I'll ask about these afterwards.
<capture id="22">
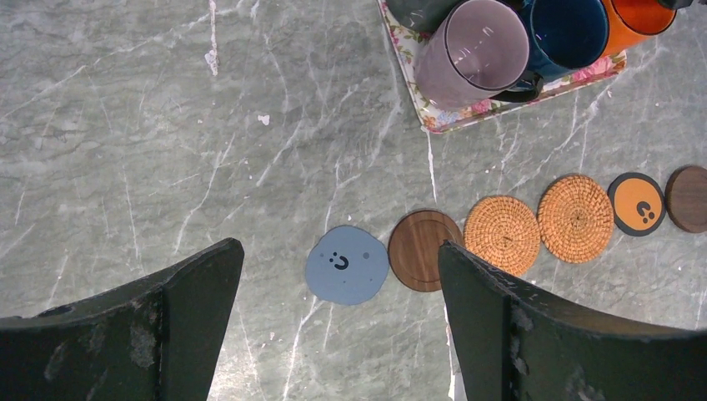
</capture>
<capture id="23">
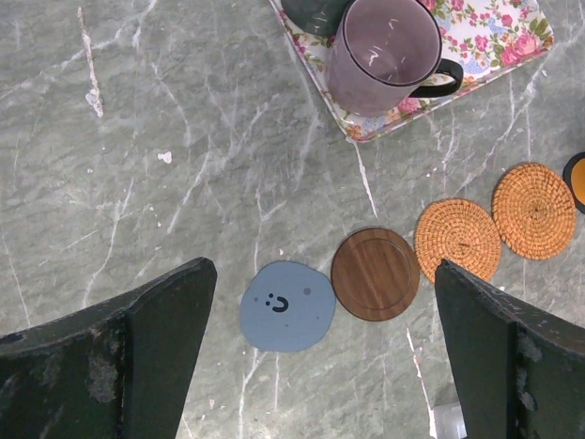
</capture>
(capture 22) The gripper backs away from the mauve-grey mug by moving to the left.
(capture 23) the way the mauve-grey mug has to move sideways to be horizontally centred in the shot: left.
